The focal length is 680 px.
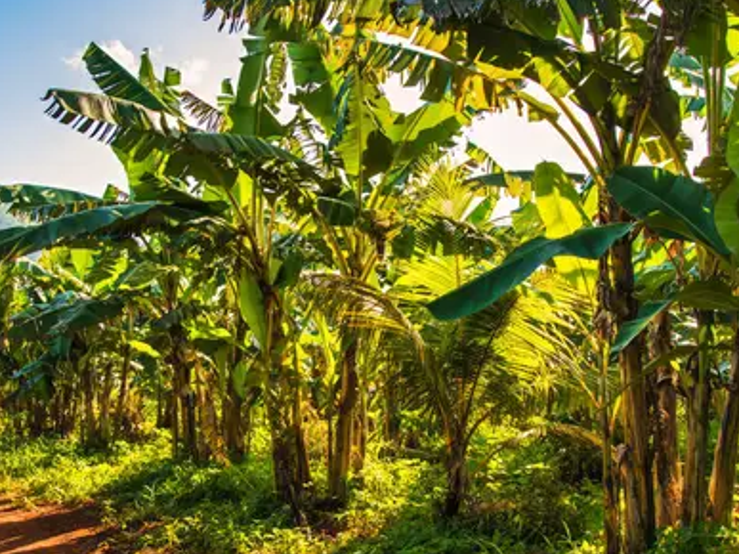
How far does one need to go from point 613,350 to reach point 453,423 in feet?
8.81

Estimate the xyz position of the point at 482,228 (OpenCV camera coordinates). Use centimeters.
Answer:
(111, -49, 703)

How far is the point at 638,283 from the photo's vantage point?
18.9 feet

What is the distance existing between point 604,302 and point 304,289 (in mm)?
2717

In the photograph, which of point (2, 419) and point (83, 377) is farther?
point (2, 419)

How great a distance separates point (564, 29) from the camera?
4715 mm

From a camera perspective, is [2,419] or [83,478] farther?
[2,419]

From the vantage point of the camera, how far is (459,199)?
6.50 m

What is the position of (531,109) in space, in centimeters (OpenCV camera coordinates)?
(119, -124, 527)

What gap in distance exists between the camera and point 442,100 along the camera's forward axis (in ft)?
17.5

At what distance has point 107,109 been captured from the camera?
4.89m

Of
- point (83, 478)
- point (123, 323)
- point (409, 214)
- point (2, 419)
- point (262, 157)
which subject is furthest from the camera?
point (2, 419)

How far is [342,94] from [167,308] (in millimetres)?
4924

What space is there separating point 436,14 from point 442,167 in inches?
134

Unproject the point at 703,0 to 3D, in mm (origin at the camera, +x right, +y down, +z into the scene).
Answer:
(1734, -1446, 3817)

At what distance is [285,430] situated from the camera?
277 inches

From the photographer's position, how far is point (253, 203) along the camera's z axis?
6469 mm

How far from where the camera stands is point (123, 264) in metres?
9.57

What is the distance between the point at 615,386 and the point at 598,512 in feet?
4.83

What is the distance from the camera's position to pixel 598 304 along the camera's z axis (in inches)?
171

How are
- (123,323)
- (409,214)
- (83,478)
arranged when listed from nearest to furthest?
1. (409,214)
2. (83,478)
3. (123,323)

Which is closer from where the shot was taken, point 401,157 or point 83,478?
point 401,157

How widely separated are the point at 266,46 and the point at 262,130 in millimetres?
792
